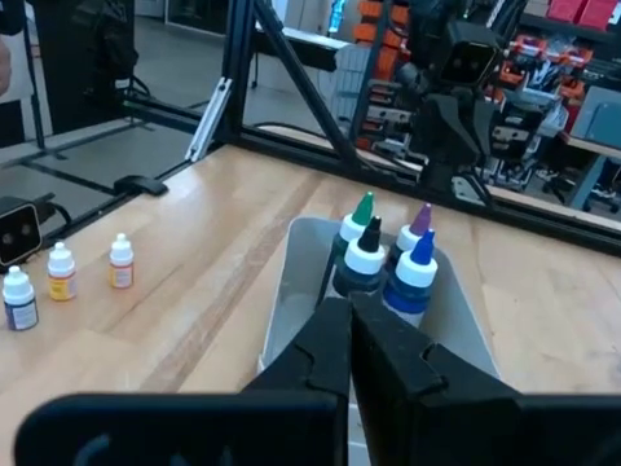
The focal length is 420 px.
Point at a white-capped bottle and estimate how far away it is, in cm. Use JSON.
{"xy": [62, 263], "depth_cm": 31.6}
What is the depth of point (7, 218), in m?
0.331
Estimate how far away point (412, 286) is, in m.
0.295
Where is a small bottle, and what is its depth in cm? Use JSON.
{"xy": [18, 291], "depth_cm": 28.4}
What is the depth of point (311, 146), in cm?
72.2
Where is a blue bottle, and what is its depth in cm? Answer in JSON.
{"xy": [406, 291], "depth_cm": 29.7}
